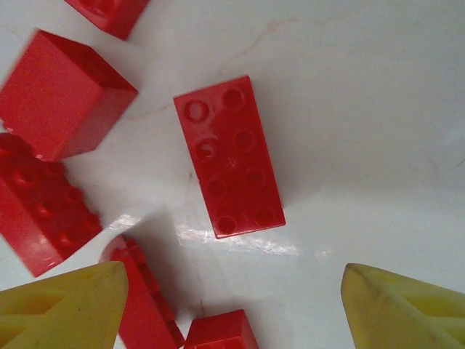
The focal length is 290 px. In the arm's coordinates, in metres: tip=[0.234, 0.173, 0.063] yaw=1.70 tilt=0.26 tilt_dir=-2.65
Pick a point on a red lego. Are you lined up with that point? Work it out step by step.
Red lego: at (63, 97)
Where the gripper would land: (241, 238)
Offset right in the picture ≈ -0.067 m
Offset up in the picture ≈ 0.058 m
Picture right, in the arm's axes = (cos(yaw), sin(yaw)) = (cos(1.70), sin(1.70)) = (-0.129, 0.992)
Picture up, in the arm's axes = (-sin(yaw), cos(yaw)) = (-0.992, -0.129)
Move = offset right × picture right + offset up × picture up = -0.067 × (-0.129, 0.992) + 0.058 × (-0.992, -0.129) = (-0.049, -0.074) m
Target = tip + move = (0.234, 0.173) + (-0.049, -0.074) = (0.185, 0.099) m
Distance to move = √((-0.049)² + (-0.074)²) = 0.089 m
Lined up (within 0.02 m)? 0.089 ≥ 0.02, so no
